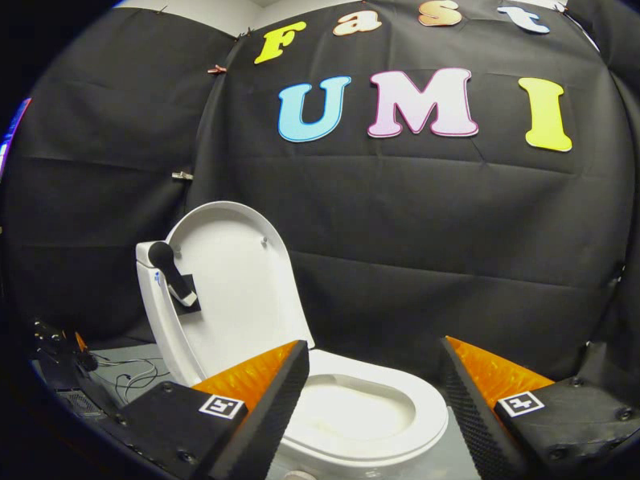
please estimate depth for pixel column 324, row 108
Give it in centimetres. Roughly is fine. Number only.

90

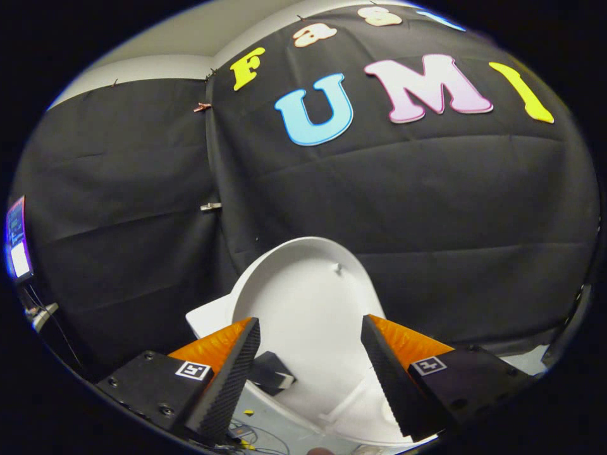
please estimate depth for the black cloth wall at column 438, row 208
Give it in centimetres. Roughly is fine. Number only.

50

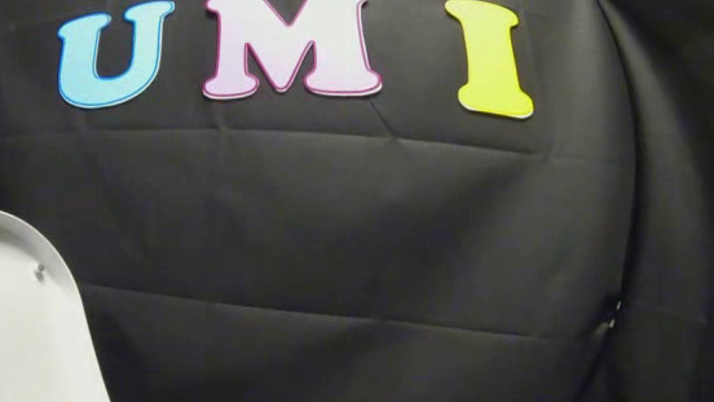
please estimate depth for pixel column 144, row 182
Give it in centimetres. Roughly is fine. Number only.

80

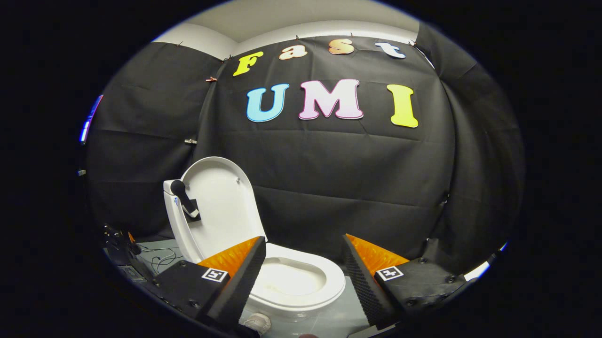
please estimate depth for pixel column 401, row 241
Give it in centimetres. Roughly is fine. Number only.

67

